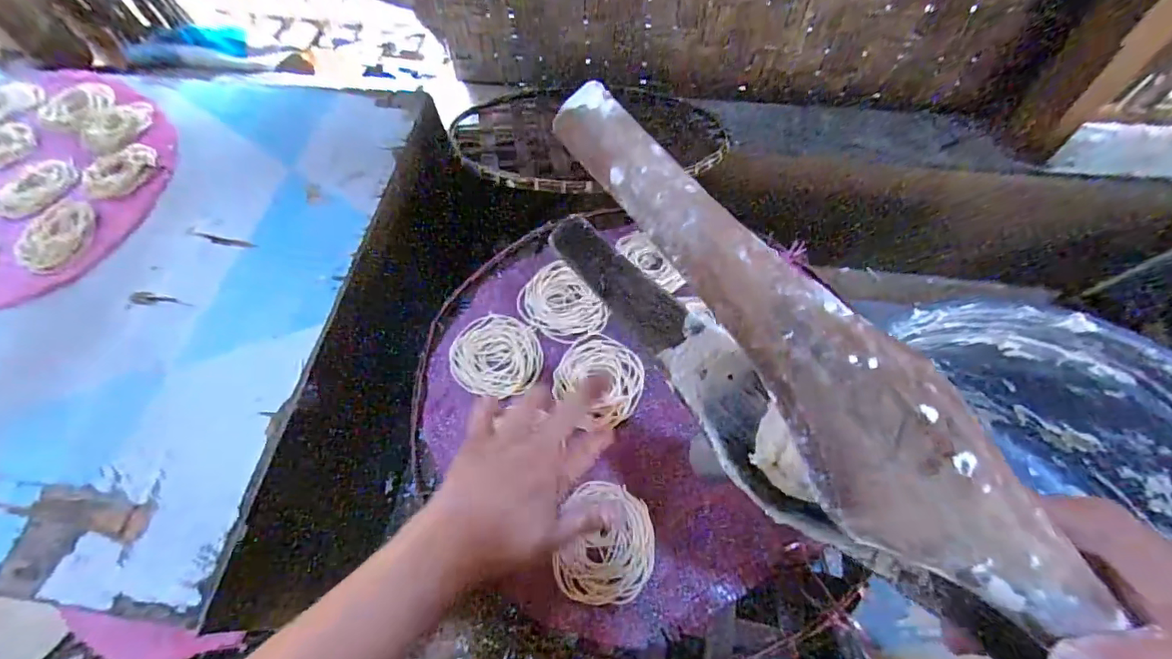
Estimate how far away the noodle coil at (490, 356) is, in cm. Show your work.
Opposite edges: (448, 356), (544, 356)
Actual size ≈ 8.2 cm
Size in the image = 544 − 448 = 96 px
Focal length ≈ 500 px
Distance from the camera = focal length × actual size / size in the image = 500 × 8.2 / 96 = 42.7 cm
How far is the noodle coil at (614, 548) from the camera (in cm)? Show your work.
Opposite edges: (604, 481), (604, 605)
Actual size ≈ 8.8 cm
Size in the image = 605 − 481 = 124 px
Distance from the camera = focal length × actual size / size in the image = 500 × 8.8 / 124 = 35.5 cm
